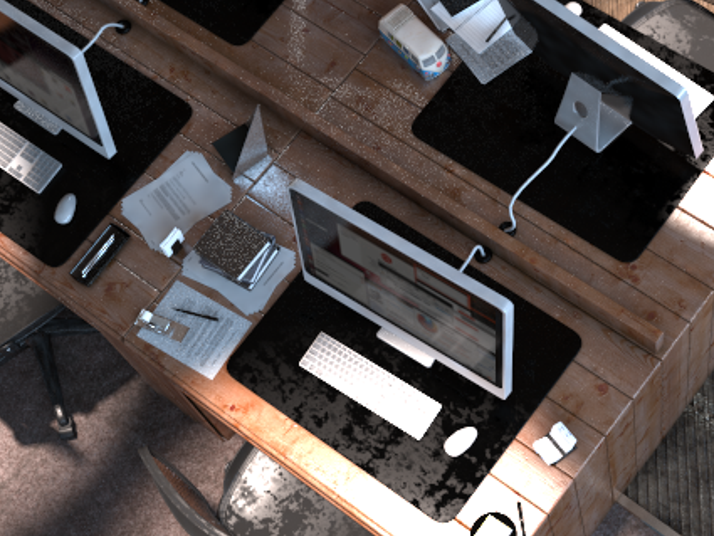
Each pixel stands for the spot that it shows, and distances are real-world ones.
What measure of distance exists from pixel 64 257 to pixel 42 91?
51 centimetres

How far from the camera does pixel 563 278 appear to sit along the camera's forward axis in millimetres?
4274

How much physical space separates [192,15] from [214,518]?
5.67 feet

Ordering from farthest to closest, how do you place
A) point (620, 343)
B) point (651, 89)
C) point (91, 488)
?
point (91, 488) → point (620, 343) → point (651, 89)

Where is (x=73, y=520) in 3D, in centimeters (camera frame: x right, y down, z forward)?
(-96, 86, 514)

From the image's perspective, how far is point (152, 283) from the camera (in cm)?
463

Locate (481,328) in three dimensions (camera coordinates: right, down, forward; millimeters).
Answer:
(329, 160, 3917)

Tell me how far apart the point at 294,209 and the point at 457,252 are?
0.61 m

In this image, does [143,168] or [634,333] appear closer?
[634,333]

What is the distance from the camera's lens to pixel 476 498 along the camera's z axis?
4.15m

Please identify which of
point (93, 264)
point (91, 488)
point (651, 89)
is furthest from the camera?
point (91, 488)

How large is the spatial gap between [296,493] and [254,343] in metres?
0.48

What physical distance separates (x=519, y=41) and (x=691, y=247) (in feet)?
2.94

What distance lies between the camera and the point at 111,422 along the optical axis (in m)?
5.26

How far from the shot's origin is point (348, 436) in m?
4.29

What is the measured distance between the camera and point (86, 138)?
4.73 metres

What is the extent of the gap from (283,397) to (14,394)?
1418mm

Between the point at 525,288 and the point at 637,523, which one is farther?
the point at 637,523

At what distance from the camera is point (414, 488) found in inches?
165

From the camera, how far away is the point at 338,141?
15.1 ft

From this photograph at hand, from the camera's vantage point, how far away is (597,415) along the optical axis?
13.7 ft

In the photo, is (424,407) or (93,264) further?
(93,264)

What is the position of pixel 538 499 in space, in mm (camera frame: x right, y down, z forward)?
(506, 647, 4114)
